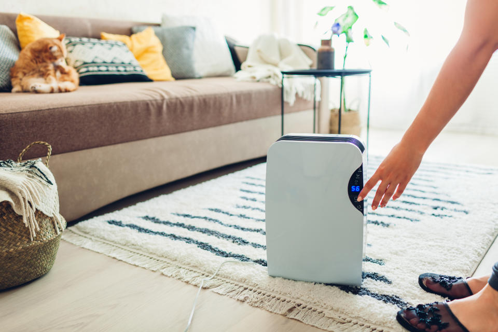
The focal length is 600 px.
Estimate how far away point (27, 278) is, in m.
2.138
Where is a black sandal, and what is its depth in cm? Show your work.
Position in the image: (445, 286)
Edge pixels: (418, 279), (471, 291)
Size in the image = √((471 - 418)² + (291 - 279)²) = 54 px
Physical size ≈ 18.3 cm
Distance from the camera = focal length × physical size / size in the image = 600 × 18.3 / 54 = 203.3 cm
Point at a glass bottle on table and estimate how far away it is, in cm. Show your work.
Position in the image: (325, 55)
Edge pixels: (323, 68), (327, 39)
Size in the image = √((327 - 323)² + (68 - 39)²) = 29 px
Physical size ≈ 15.3 cm
Distance from the camera = focal length × physical size / size in the image = 600 × 15.3 / 29 = 316.6 cm
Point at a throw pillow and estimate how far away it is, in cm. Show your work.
Position in the image: (102, 61)
Edge pixels: (67, 50), (150, 79)
Size in the image = √((150 - 67)² + (79 - 50)²) = 88 px
Physical size ≈ 46.6 cm
Distance from the camera = focal length × physical size / size in the image = 600 × 46.6 / 88 = 317.7 cm
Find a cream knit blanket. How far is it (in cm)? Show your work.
Position in the image: (276, 62)
Edge pixels: (249, 49), (319, 91)
Size in the image = √((319 - 249)² + (91 - 49)²) = 82 px
Physical size ≈ 51.4 cm
Distance from the camera = focal length × physical size / size in the image = 600 × 51.4 / 82 = 376.1 cm
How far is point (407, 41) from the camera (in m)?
4.241
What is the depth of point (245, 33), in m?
4.822
